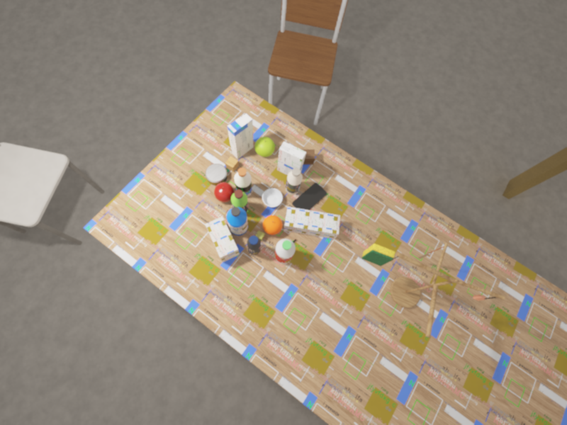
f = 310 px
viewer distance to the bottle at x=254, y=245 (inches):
41.3
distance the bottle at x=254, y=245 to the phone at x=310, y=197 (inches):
12.9
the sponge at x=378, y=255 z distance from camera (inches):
35.1
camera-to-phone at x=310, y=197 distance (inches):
48.6
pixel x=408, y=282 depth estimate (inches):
44.8
